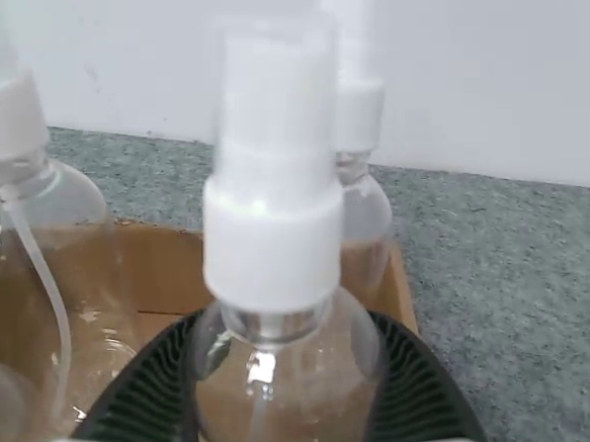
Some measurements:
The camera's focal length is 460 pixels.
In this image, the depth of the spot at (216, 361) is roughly 89 mm.
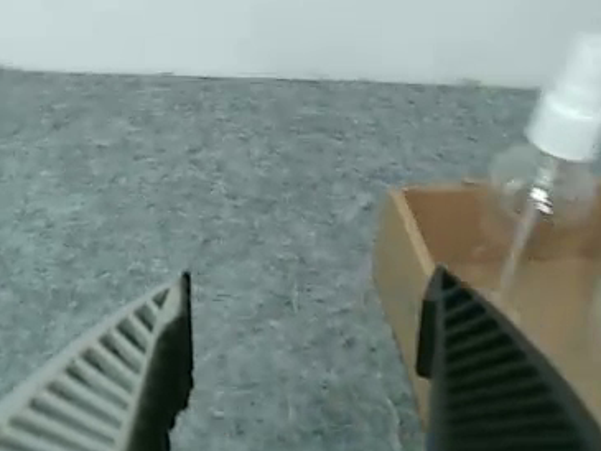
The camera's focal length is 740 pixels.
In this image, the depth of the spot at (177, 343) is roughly 114 mm.
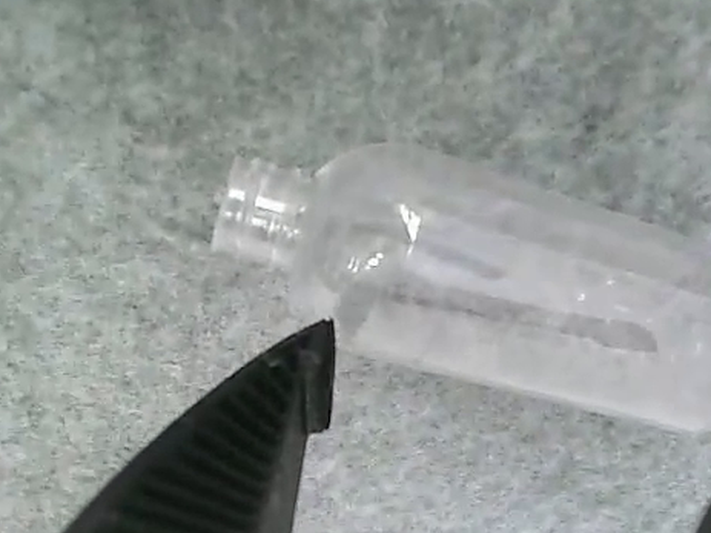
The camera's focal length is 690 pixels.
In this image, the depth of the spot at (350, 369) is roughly 183 mm.
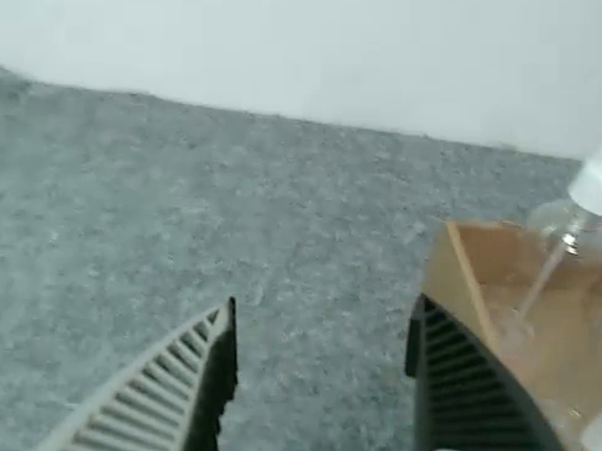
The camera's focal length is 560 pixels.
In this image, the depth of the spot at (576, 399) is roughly 301 mm.
